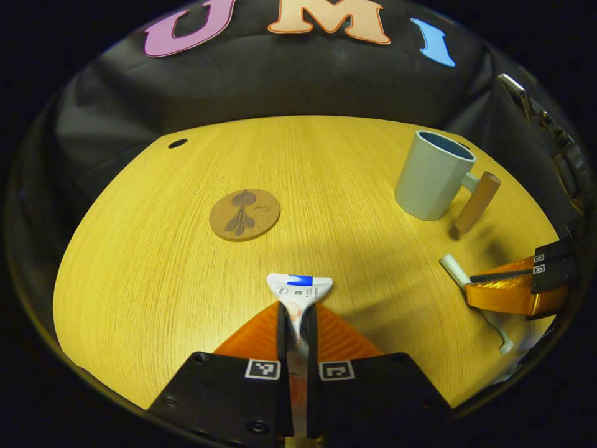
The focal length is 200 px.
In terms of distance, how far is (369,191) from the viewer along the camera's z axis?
0.250 m

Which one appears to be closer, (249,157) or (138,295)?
(138,295)

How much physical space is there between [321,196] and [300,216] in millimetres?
47

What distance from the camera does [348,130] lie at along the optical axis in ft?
1.348

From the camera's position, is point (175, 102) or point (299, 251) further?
point (175, 102)

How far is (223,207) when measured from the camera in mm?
227

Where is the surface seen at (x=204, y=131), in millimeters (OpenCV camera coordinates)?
(-258, -291, 451)

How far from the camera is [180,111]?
42.1 cm

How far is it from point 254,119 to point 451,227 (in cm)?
55.6

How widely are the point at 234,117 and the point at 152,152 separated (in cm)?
26.2

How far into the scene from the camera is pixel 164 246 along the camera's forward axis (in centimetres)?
19.4

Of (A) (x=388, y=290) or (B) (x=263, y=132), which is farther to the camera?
(B) (x=263, y=132)

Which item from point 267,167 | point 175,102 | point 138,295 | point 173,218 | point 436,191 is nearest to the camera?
point 138,295

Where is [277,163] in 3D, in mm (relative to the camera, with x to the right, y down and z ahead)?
(-34, -110, 303)

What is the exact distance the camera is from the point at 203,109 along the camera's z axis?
17.35 inches

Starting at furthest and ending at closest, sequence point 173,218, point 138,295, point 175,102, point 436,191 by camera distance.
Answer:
point 175,102, point 173,218, point 436,191, point 138,295

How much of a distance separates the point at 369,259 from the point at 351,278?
30 mm

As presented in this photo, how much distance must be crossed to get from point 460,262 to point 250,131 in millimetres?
489

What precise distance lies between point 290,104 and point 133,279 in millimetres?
581

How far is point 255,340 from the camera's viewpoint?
87 millimetres

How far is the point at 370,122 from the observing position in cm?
48.0

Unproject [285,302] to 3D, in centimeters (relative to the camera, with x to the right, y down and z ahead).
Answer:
(-1.0, 6.3, 13.1)

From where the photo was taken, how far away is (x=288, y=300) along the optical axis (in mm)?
133
